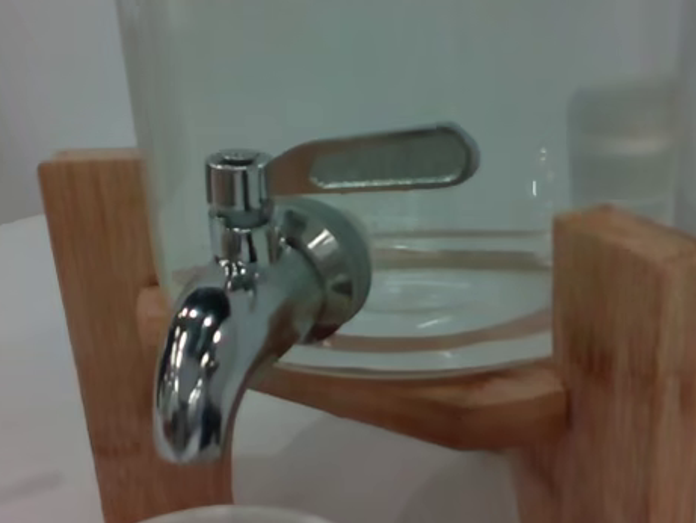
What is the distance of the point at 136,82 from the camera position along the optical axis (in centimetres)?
23.8

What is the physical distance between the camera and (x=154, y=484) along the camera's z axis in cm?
31.7

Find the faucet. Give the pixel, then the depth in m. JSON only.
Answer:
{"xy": [227, 345], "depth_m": 0.182}

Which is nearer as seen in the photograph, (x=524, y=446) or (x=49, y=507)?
(x=524, y=446)

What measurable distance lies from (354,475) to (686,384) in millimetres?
201

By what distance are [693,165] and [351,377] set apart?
20.2 centimetres

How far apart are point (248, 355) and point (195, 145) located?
0.062m

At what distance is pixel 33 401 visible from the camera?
0.445m

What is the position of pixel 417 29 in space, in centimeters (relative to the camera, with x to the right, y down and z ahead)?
(1.5, -5.2, 20.2)

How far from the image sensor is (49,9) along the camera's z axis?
2.146 ft

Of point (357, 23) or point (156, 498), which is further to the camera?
point (156, 498)

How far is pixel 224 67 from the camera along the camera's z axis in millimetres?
207

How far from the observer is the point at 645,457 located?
0.201 m

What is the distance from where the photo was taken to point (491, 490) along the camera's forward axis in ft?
1.176

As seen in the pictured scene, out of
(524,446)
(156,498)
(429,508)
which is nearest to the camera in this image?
(524,446)

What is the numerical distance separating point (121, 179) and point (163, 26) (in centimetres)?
7.2

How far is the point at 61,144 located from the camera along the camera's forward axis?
0.704 metres

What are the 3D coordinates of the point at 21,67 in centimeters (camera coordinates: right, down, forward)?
(-25.2, -15.0, 70.7)
